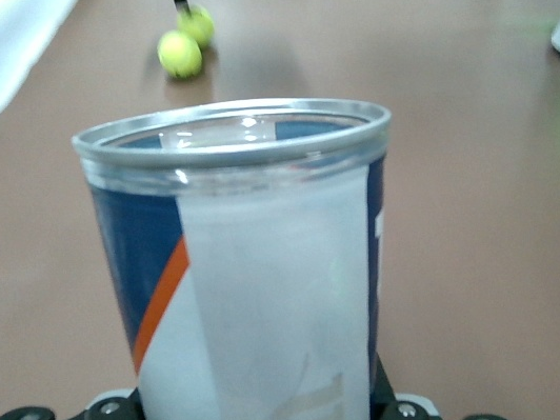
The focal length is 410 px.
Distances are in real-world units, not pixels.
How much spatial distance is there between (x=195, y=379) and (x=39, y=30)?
1.046m

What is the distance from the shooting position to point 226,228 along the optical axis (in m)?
0.075

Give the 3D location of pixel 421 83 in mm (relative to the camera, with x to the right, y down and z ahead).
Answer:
(231, -205, 661)

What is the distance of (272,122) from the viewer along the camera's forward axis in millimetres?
136

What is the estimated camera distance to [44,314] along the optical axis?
39.5cm

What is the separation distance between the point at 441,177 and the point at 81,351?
0.435 m

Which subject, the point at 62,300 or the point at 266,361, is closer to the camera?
the point at 266,361

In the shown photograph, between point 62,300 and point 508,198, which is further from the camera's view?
point 508,198

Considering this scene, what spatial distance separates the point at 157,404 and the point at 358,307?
5.3cm

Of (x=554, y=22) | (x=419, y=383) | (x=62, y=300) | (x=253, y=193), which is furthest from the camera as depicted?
(x=554, y=22)

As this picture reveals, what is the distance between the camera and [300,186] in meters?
0.075

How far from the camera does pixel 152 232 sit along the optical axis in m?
0.078

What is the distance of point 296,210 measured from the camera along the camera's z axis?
2.99 inches

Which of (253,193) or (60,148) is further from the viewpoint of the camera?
(60,148)

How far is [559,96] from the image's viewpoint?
61.1 cm

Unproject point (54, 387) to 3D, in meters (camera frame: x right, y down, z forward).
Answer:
(-0.189, 0.150, 0.342)

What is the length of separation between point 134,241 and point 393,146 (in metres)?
0.510

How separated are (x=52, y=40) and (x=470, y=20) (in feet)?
2.788

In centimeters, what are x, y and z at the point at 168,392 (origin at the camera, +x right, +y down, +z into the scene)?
(-2.5, 4.2, 9.2)

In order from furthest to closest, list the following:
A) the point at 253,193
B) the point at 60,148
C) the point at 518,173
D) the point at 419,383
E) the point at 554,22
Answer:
the point at 554,22 > the point at 60,148 > the point at 518,173 > the point at 419,383 > the point at 253,193

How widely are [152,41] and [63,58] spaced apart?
16.6 centimetres

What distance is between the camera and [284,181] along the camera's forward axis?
0.242ft

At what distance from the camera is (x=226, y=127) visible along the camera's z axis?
0.444 ft
